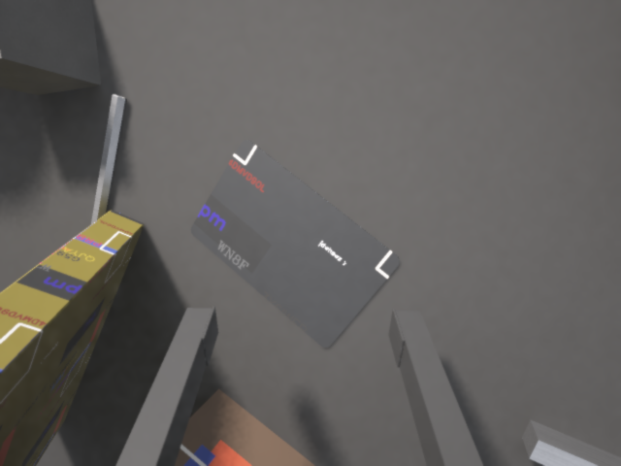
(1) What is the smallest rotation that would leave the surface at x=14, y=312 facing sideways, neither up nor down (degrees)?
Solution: about 0°
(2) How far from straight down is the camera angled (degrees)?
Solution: about 20°
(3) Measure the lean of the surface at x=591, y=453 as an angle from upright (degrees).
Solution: about 0°
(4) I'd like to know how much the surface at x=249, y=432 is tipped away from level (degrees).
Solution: about 90°
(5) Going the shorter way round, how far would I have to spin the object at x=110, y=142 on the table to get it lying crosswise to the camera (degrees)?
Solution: about 72°
